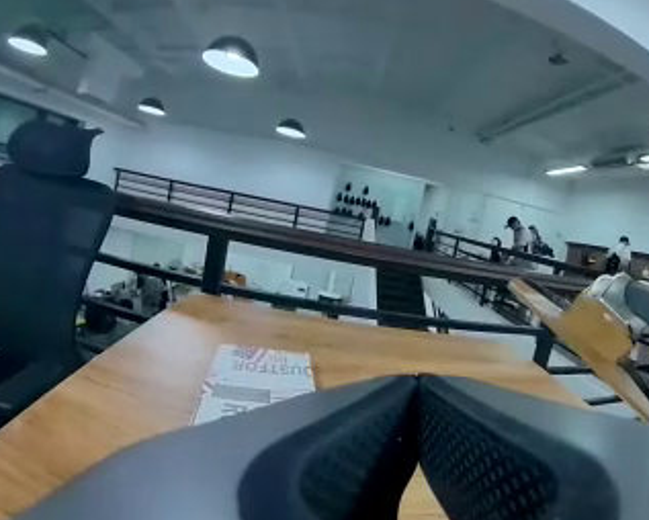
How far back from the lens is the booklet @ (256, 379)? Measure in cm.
52.0 centimeters
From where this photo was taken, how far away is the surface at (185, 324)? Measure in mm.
758 millimeters
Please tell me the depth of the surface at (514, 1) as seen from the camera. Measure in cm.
96.3 centimeters
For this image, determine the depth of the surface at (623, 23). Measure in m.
0.784 meters
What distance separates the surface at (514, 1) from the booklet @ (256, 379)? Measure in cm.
175.8 centimeters
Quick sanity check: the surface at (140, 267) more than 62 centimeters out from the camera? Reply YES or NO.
YES
